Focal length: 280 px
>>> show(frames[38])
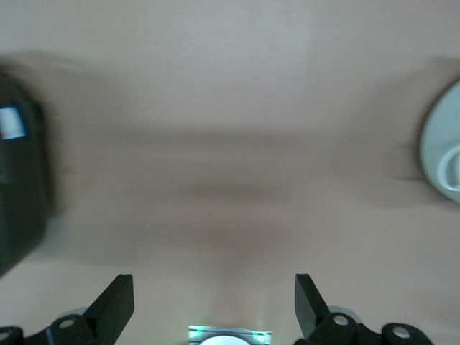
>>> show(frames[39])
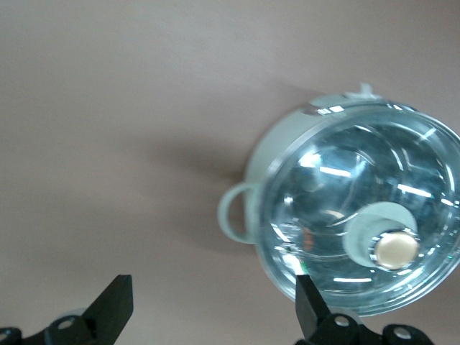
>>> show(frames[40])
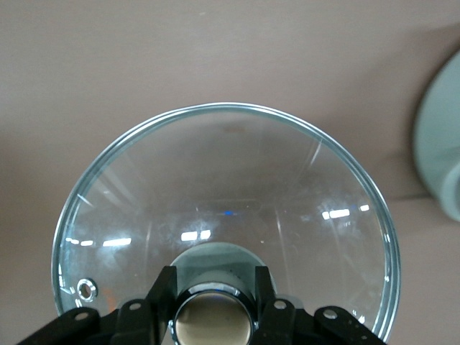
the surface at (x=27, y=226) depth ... 16 in
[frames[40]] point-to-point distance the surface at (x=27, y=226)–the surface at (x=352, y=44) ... 20 in
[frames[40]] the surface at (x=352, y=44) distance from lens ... 13 in
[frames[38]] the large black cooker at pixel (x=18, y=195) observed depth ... 17 in
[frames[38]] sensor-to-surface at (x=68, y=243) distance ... 23 in
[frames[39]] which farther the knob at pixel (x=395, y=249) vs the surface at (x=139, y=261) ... the surface at (x=139, y=261)
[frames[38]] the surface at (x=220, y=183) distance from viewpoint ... 21 in
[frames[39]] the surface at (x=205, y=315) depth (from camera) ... 19 in
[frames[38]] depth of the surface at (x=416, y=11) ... 17 in
